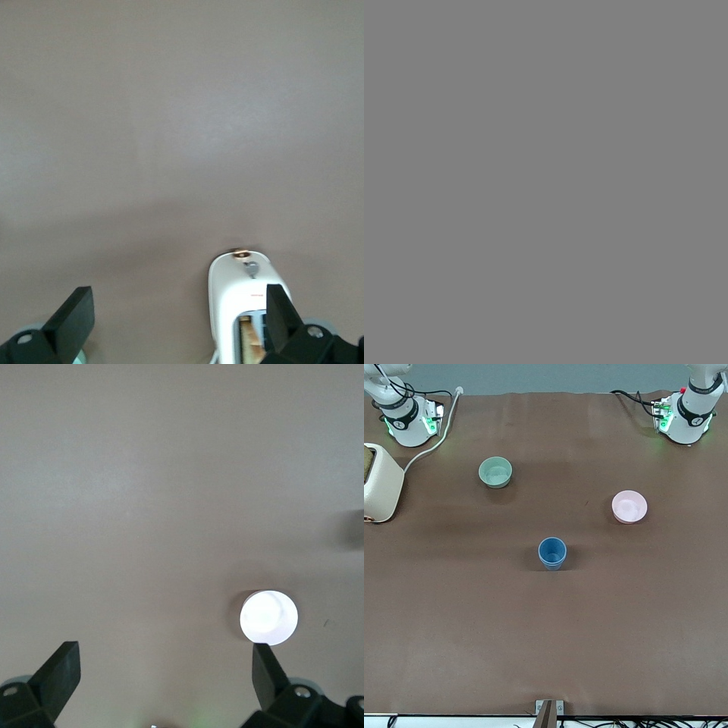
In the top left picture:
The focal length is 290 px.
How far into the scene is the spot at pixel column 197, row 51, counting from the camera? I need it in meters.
0.611
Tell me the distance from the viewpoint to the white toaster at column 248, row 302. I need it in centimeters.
49.5
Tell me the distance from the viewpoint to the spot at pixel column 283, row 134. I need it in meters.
0.621
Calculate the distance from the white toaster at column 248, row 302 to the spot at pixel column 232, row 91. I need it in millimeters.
417
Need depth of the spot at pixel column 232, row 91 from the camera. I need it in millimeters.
616
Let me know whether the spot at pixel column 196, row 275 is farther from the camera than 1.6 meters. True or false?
False
